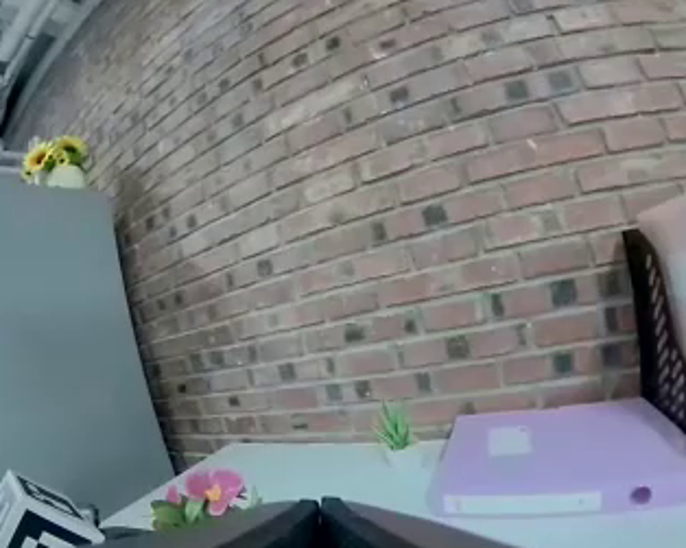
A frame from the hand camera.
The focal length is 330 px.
Locate any flowers and estimate the distance from the camera (metres). Not visible? Then just say "N/A".
=> (202, 496), 0.231 m
How far away from the viewer does point (86, 328) sit? Answer in a sentence.
=> The camera is separated from point (86, 328) by 0.681 m.
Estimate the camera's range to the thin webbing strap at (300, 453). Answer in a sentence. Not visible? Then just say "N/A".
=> N/A
